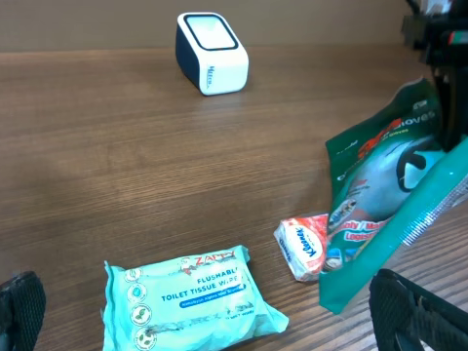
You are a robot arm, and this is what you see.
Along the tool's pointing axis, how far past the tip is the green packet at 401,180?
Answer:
14.7 cm.
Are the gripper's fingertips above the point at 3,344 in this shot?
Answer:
Yes.
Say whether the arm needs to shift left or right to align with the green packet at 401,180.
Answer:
Right.
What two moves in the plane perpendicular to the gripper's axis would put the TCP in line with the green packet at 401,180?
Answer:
15.0 cm right, then 3.8 cm down.
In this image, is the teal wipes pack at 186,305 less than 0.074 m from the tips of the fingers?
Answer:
No.
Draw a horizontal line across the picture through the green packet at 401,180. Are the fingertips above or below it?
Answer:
Below.
